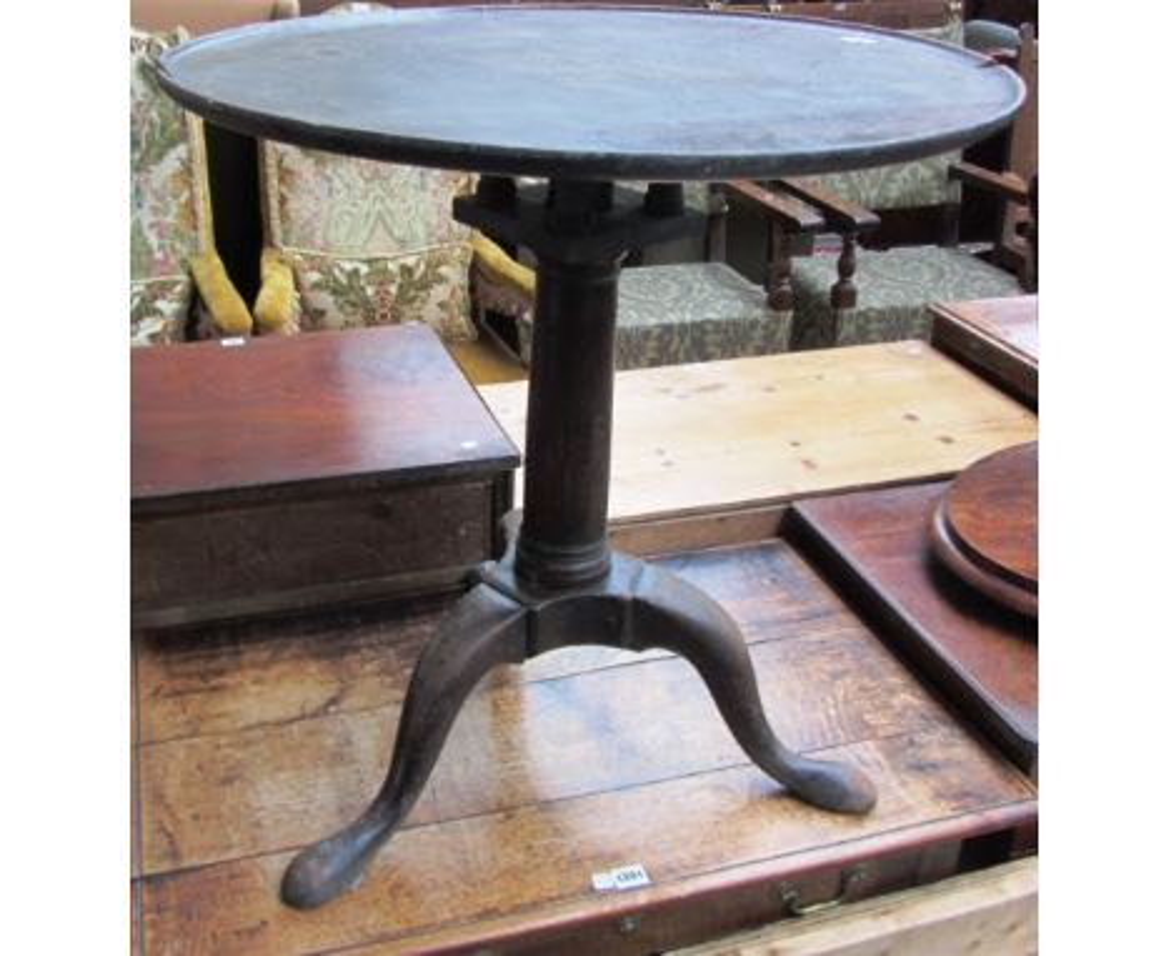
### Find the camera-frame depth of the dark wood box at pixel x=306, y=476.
I'd say 1.87 metres.

